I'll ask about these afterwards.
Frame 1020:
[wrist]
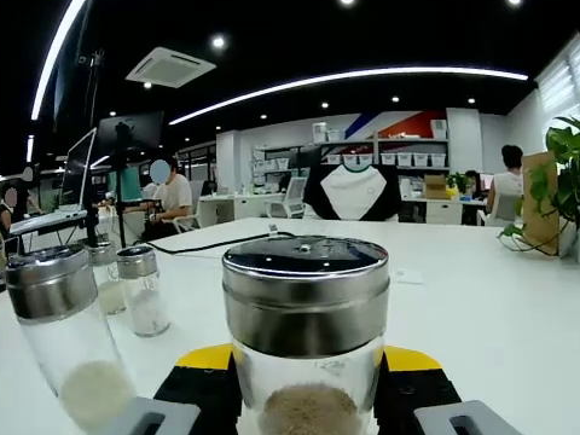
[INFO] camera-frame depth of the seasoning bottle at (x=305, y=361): 2.5in
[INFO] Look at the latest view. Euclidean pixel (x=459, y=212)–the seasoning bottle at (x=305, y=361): 105.0in
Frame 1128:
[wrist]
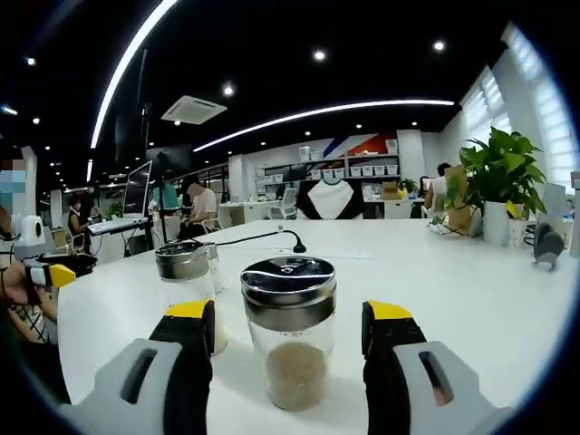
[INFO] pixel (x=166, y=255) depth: 5.5in
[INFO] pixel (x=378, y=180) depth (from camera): 169.4in
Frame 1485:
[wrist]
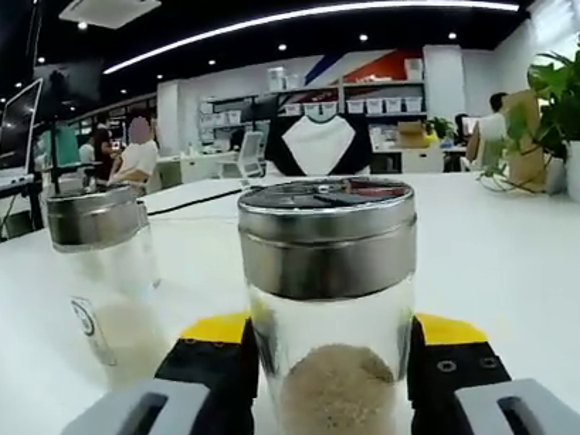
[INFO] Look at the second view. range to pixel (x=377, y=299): 9.9in
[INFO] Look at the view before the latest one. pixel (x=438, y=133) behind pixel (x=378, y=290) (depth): 129.8in
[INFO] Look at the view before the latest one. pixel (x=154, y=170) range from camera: 64.5in
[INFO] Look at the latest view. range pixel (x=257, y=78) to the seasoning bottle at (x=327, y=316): 228.8in
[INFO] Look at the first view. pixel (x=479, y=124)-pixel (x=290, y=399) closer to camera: pixel (x=290, y=399)
